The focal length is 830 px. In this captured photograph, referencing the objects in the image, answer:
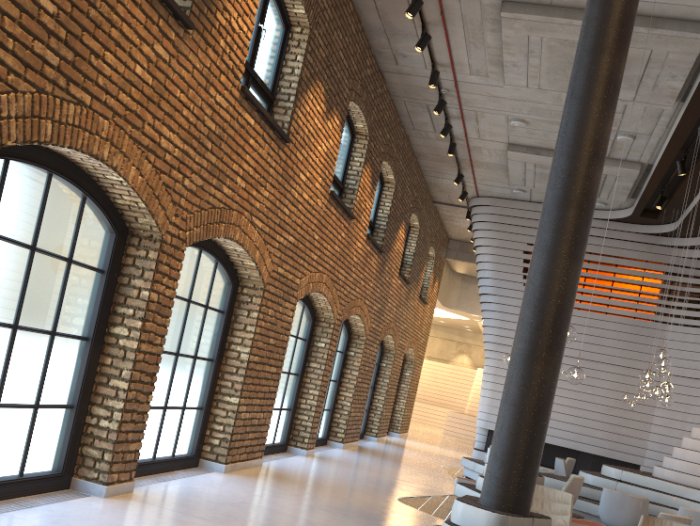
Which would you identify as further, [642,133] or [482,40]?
[642,133]

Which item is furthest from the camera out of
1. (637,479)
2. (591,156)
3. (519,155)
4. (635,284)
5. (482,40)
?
(635,284)

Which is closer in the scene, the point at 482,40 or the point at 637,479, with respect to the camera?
the point at 482,40

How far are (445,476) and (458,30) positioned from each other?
7.77m

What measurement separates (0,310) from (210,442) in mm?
4355

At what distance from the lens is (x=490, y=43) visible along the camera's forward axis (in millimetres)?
11462

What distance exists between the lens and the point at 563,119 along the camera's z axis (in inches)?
252

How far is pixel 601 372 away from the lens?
1798cm

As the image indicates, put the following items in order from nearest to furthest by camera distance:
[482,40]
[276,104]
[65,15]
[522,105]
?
[65,15] < [276,104] < [482,40] < [522,105]

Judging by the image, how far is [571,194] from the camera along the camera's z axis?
6.17 m

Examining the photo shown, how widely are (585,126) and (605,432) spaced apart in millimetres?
12883

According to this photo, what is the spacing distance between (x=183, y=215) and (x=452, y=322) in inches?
1202

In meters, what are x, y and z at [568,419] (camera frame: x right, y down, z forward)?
(4.82, 3.43, 18.09)

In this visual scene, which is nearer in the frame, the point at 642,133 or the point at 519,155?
the point at 642,133

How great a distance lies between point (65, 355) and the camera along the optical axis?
21.2 feet

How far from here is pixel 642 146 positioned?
14.0m

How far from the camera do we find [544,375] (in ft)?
19.7

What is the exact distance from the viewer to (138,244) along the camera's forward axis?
698cm

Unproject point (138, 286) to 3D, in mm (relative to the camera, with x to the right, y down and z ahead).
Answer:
(-1768, 198, 6907)

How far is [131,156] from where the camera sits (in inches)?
246

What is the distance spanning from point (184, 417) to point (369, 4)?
5805 mm

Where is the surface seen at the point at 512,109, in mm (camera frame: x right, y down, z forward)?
(2600, -2428, 13678)

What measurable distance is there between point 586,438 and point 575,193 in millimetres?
12899
